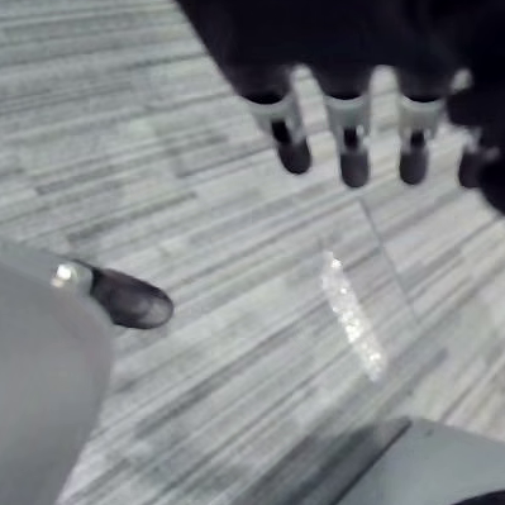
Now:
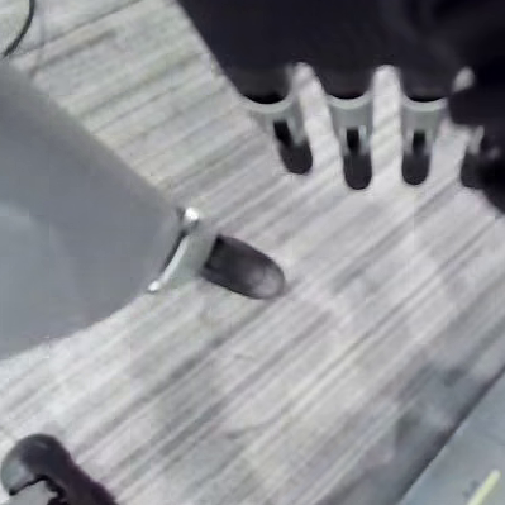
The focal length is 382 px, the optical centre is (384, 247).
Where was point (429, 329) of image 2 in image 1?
[244, 480]
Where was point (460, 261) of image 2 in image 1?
[292, 401]
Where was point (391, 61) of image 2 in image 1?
on the gripper
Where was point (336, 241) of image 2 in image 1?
[147, 382]
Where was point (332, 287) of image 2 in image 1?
[131, 437]
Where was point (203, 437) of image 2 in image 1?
out of view
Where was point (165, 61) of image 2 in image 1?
out of view
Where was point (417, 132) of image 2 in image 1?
on the gripper
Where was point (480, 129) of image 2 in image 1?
on the gripper
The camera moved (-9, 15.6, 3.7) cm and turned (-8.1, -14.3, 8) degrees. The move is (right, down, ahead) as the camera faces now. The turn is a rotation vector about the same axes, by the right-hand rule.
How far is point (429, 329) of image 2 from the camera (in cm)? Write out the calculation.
Same point in image 1: (244, 480)
Lens distortion: small
Without the rotation = (244, 480) rotated by (8.1, 14.3, -8) degrees = (377, 412)
Shift in y = 412 - 329 = 83 px
Pixels from centre = 412 - 247 = 165 px
Depth = (focal length · move down - pixels from centre · move ahead) / shift = (382 · 15.6 - 165 · 3.7) / 83 = (5959.2 - 610.5) / 83 = 5348.7 / 83 = 64.4 cm
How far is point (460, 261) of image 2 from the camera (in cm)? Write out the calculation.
Same point in image 1: (292, 401)
Lens distortion: small
Without the rotation = (292, 401) rotated by (8.1, 14.3, -8) degrees = (408, 343)
Shift in y = 343 - 261 = 82 px
Pixels from centre = 343 - 247 = 96 px
Depth = (focal length · move down - pixels from centre · move ahead) / shift = (382 · 15.6 - 96 · 3.7) / 82 = (5959.2 - 355.2) / 82 = 5604 / 82 = 68.3 cm
